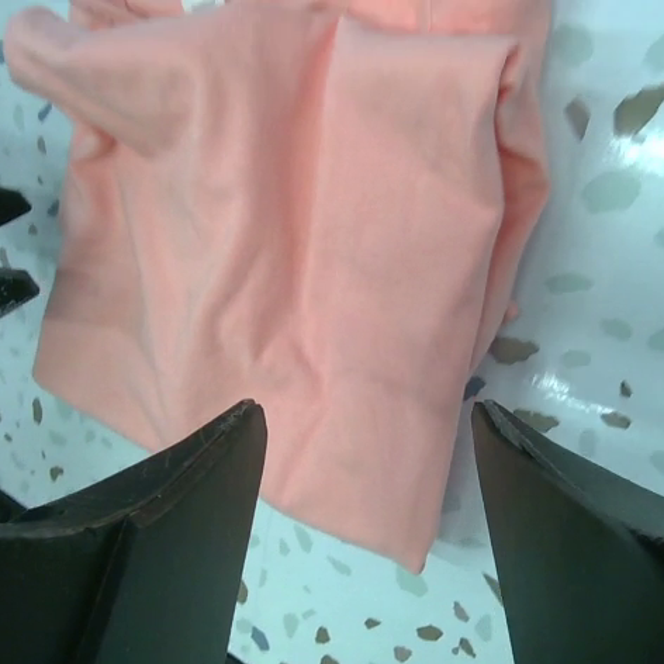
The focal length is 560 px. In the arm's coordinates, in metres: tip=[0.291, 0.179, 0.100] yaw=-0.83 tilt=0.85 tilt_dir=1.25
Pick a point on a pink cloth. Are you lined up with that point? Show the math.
Pink cloth: pixel (305, 193)
Going straight down, the gripper lands at: (445, 374)
Offset right in the image ≈ -0.062 m
Offset up in the image ≈ 0.066 m
Image right, in the arm's axes = (cos(yaw), sin(yaw)) = (cos(-0.83), sin(-0.83)) = (0.675, -0.738)
Image up, in the arm's axes = (-sin(yaw), cos(yaw)) = (0.738, 0.675)
Move = offset right × image right + offset up × image up = -0.062 × (0.675, -0.738) + 0.066 × (0.738, 0.675) = (0.007, 0.090) m
Target = tip + move = (0.291, 0.179) + (0.007, 0.090) = (0.298, 0.269) m
Distance to move = √(0.007² + 0.090²) = 0.090 m
Lined up (within 0.02 m)? 0.090 ≥ 0.02, so no
